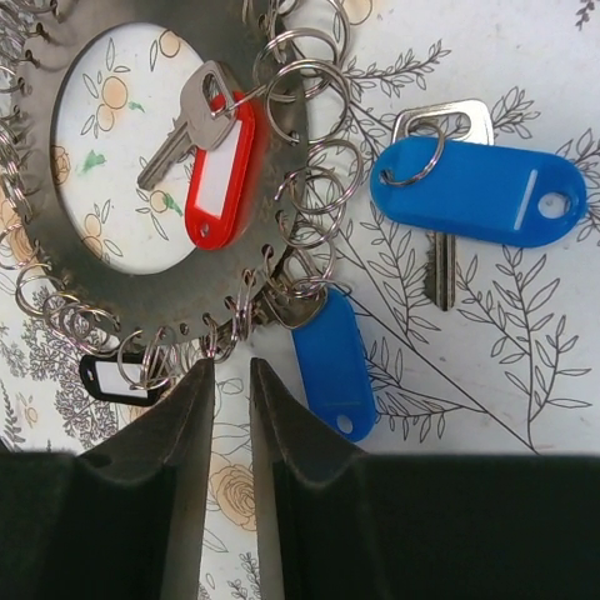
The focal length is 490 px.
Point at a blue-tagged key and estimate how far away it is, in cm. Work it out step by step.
Position in the image: (500, 194)
Edges: (470, 236), (487, 145)
Size in the image = √((487 - 470)² + (236 - 145)²) = 93 px
True size ≈ 2.2 cm
Depth = focal length · true size / size in the image = 490 · 2.2 / 93 = 11.6 cm
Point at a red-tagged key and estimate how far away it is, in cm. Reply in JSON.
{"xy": [216, 211], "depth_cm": 15.6}
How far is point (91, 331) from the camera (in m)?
0.21
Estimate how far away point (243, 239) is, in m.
0.16
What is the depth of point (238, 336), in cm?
16.9
